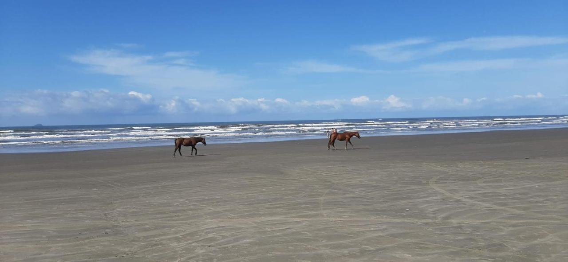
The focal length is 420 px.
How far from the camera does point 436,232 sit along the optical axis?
5.74 meters

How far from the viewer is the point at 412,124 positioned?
7038 cm

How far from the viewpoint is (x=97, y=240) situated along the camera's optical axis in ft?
18.8

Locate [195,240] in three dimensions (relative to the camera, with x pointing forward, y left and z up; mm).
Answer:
(5551, 1152, -1439)

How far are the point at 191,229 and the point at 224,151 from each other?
56.4ft

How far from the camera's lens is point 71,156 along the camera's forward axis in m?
21.4

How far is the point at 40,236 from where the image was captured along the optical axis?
595cm

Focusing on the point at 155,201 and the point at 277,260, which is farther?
the point at 155,201

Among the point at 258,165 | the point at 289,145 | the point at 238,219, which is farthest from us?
the point at 289,145

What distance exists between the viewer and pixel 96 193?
9.95 m

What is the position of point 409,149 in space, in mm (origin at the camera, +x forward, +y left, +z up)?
(21797, -6436, -934)

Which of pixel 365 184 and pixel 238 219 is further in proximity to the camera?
pixel 365 184

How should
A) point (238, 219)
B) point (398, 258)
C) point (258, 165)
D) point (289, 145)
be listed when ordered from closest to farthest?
1. point (398, 258)
2. point (238, 219)
3. point (258, 165)
4. point (289, 145)

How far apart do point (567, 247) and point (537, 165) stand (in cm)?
934

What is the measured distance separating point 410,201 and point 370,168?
5.39 meters

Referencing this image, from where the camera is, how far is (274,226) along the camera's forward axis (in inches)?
245

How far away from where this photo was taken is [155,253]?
5070 millimetres

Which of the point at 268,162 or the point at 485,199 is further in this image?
the point at 268,162

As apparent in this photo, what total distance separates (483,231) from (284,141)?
25277 mm

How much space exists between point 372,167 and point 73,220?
908 centimetres

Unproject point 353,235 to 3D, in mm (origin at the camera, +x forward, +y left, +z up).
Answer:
(5688, -930, -1397)

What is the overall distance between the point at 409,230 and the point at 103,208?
223 inches

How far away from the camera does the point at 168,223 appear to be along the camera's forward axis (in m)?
6.63
